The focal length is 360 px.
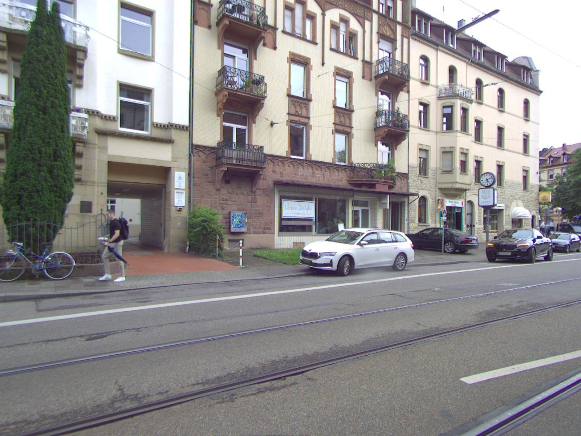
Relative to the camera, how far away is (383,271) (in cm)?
1209

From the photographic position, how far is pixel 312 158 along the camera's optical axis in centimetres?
2150

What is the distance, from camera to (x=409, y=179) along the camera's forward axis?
26831 mm

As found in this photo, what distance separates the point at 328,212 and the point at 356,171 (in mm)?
5956

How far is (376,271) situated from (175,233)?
9.57 meters

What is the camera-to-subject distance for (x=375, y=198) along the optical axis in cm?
2478

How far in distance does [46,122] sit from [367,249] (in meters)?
10.2

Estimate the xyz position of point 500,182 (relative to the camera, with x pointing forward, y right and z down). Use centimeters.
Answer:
(3459, 1987, -319)

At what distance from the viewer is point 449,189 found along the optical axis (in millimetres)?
28607

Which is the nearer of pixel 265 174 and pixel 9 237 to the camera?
pixel 9 237

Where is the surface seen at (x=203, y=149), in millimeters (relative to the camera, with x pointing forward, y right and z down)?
(17733, -4325, -3280)

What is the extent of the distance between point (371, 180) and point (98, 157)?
1579 cm

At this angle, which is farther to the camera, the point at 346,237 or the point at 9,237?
the point at 346,237

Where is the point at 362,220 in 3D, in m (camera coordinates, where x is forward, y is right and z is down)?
(25.70, 5.15, 0.19)

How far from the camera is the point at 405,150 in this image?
2667cm

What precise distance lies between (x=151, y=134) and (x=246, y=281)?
9.69 metres

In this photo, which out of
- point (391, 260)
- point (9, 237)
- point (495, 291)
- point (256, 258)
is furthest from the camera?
point (256, 258)

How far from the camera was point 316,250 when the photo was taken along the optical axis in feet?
37.7

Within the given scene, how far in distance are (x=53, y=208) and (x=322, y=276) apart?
7894 millimetres

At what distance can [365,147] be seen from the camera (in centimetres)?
2422

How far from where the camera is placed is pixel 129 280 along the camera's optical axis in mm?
9224

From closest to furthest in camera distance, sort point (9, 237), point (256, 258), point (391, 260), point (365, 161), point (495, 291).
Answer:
point (495, 291)
point (9, 237)
point (391, 260)
point (256, 258)
point (365, 161)

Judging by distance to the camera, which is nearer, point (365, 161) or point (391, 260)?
point (391, 260)
